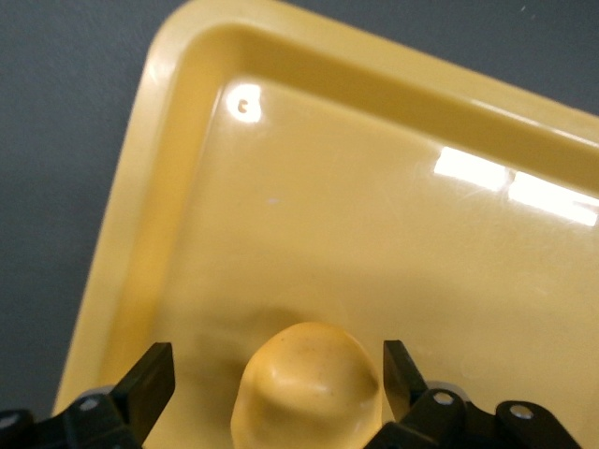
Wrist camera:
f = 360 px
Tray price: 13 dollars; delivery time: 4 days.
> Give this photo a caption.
Gripper above a yellow tray
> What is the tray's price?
The tray's price is 13 dollars.
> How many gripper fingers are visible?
Two gripper fingers
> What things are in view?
A rounded yellow object that looks like a potato, a yellow tray, a dark surface and two black gripper fingers.
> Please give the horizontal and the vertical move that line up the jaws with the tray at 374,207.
Right by 0.047 m, then up by 0.071 m.
